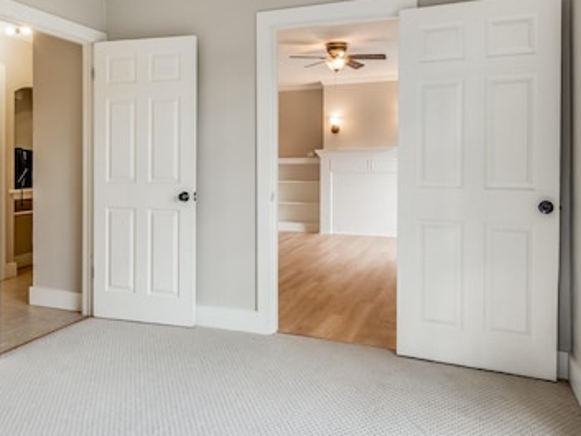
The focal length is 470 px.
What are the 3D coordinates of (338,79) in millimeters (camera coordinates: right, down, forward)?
(767, -2276, 7514)

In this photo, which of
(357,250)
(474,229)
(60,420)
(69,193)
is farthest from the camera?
(357,250)

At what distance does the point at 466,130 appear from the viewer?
2.57 metres

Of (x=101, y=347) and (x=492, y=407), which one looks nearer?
(x=492, y=407)

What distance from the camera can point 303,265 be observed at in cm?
527

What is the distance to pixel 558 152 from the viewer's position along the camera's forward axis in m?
2.44

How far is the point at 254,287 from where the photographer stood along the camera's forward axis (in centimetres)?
320

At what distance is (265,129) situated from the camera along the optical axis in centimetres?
305

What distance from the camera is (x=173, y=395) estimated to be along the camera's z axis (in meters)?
2.32

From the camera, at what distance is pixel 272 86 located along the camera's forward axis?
3017 millimetres

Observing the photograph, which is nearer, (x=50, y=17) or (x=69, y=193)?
(x=50, y=17)

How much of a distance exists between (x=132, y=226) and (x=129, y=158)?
48 centimetres

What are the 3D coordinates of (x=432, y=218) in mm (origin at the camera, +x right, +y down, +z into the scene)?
(786, -13, 2694)

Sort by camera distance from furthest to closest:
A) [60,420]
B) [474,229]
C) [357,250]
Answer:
[357,250], [474,229], [60,420]

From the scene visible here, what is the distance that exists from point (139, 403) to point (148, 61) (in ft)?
7.02

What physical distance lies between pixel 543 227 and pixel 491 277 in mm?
370

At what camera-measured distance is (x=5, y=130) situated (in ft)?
14.9

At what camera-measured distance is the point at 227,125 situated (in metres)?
3.14

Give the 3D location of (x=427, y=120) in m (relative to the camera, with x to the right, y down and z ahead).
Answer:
(0.76, -0.55, 2.63)

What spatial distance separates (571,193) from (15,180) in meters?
4.92

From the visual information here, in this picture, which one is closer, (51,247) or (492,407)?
(492,407)

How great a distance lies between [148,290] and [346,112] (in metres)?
5.30

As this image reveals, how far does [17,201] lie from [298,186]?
178 inches
